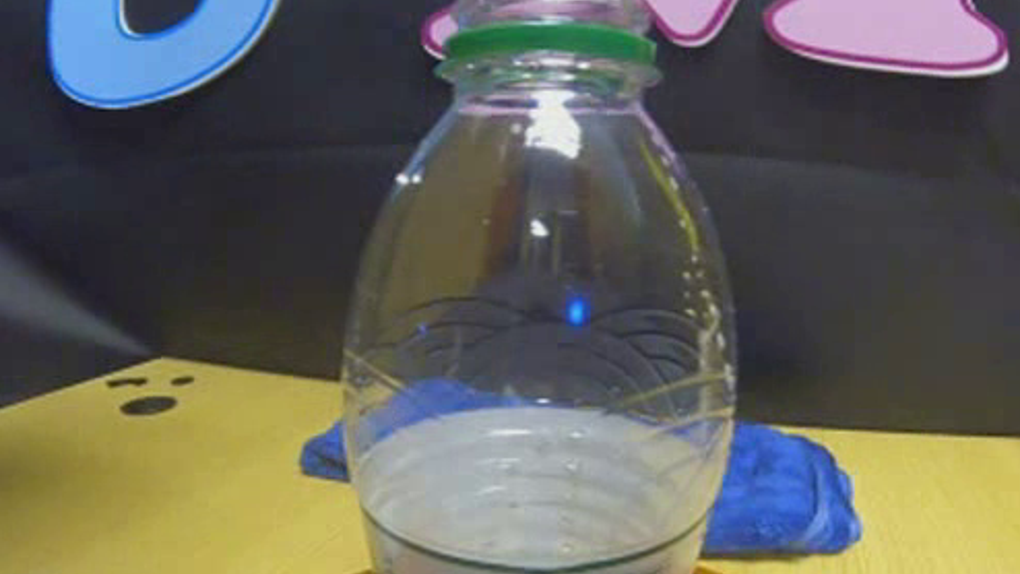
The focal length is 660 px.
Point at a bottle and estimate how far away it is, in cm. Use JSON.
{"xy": [537, 360], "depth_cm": 9.0}
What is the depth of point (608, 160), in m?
0.092
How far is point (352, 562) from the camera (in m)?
0.294
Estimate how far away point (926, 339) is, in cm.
45.3
